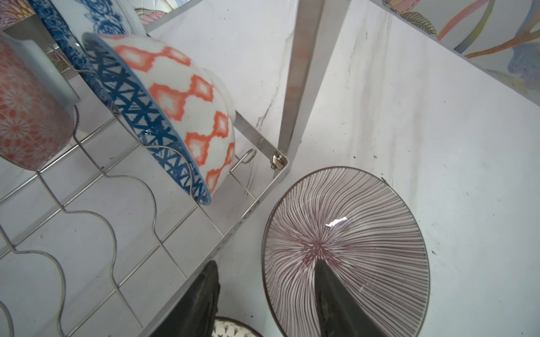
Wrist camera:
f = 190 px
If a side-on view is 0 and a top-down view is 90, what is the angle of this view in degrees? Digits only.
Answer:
71
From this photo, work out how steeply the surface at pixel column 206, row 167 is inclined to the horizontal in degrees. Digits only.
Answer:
73
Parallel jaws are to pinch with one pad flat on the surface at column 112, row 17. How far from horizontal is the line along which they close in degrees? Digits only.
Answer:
21
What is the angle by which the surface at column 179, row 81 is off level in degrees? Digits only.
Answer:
38
